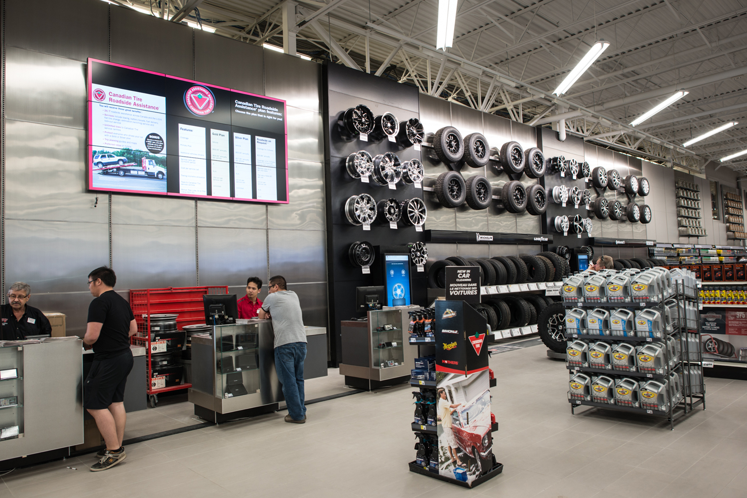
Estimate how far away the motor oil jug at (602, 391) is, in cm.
453.9
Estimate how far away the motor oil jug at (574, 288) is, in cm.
489.8
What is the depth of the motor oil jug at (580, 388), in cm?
467.6
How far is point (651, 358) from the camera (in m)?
4.270
